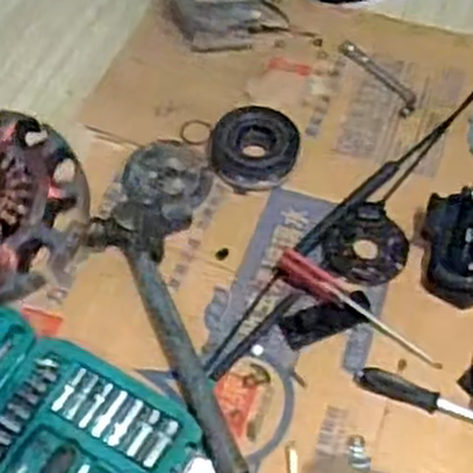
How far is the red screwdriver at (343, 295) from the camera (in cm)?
88.8
